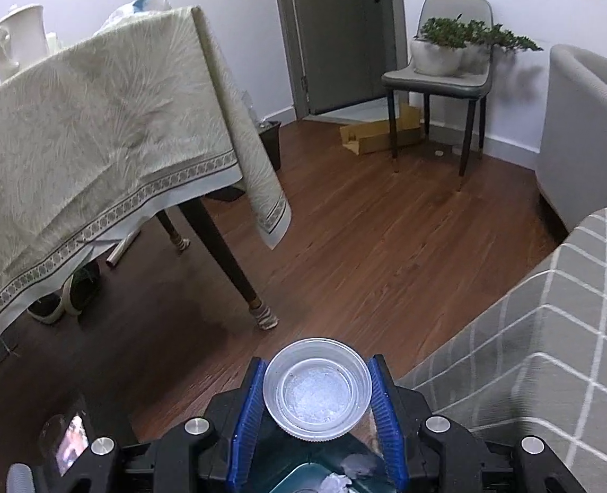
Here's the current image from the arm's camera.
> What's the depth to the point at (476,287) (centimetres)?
about 79.5 cm
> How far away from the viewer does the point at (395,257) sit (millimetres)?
about 936 mm
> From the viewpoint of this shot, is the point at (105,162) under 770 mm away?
yes
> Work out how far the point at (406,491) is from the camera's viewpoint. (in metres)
about 0.056 m
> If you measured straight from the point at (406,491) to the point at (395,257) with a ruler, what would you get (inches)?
about 36.0 in
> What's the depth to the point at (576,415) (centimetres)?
about 8.5 cm
